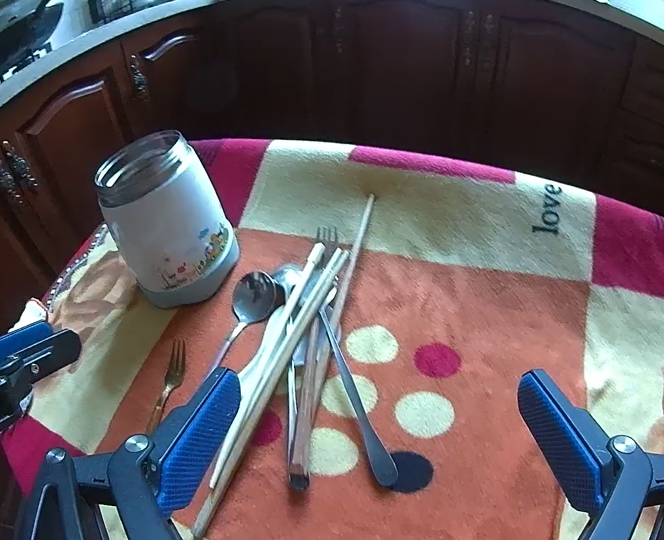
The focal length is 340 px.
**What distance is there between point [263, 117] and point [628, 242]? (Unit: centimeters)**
115.2 centimeters

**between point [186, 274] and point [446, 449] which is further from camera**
Point [186, 274]

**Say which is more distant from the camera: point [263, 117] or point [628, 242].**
Point [263, 117]

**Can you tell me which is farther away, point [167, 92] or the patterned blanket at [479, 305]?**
Point [167, 92]

